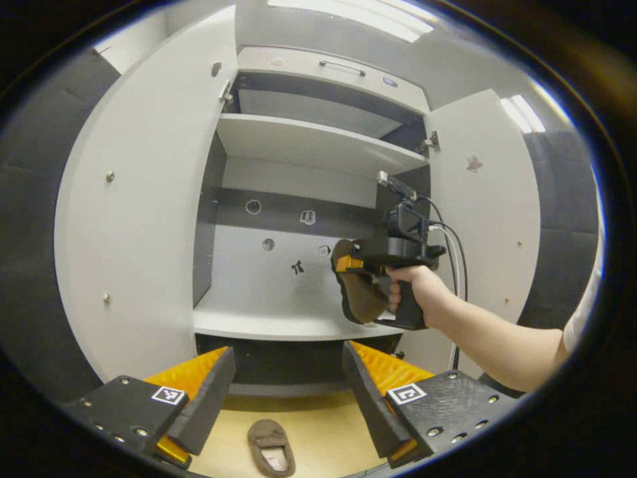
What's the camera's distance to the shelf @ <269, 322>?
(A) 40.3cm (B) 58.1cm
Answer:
A
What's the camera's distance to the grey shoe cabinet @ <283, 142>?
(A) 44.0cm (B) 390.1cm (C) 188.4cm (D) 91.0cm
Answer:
A
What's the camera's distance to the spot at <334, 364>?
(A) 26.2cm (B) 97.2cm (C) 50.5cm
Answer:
C
